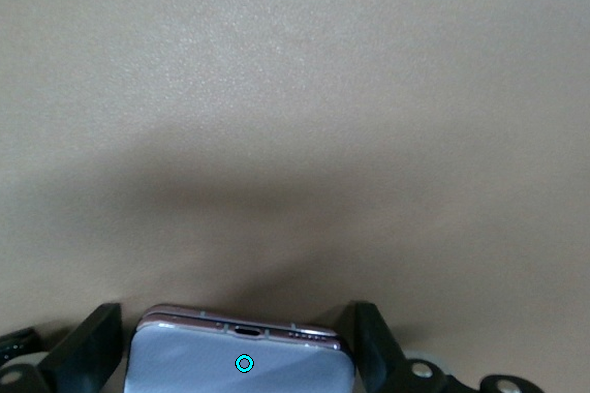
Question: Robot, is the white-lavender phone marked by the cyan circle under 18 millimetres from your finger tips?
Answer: nope

